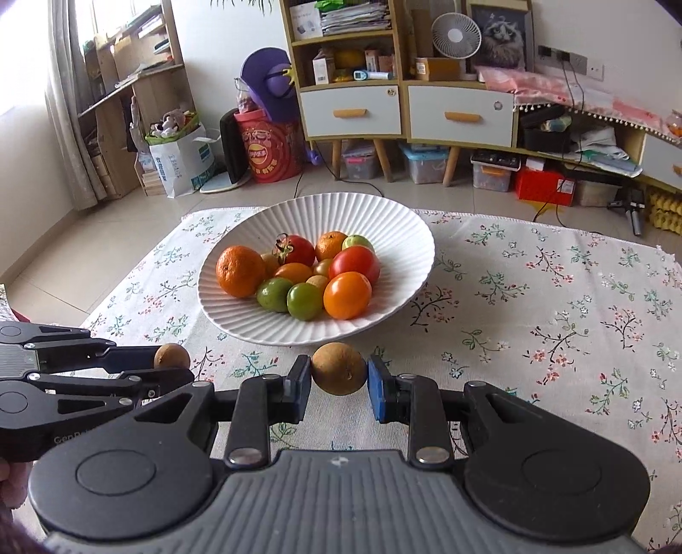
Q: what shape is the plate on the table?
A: it's round with a ribbed, wavy rim.
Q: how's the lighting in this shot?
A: bright, looks like daylight
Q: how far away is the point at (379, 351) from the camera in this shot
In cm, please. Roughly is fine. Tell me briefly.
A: 23 cm.
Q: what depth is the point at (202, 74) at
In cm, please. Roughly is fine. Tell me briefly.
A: About 127 cm.
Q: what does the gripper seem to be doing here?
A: it seems to be holding a small round brown fruit near a plate of produce, maybe to place it there or after picking it up.
